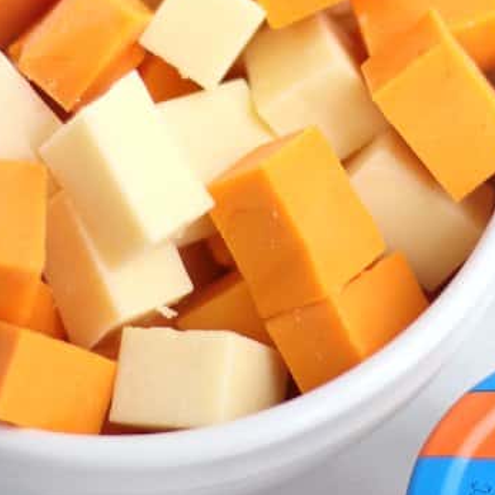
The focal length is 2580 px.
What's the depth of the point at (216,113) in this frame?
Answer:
~40.6 centimetres
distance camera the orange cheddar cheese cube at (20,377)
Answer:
~37.5 centimetres
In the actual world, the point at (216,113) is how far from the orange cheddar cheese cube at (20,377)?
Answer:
~5.7 centimetres
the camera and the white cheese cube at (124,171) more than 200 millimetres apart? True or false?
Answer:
True
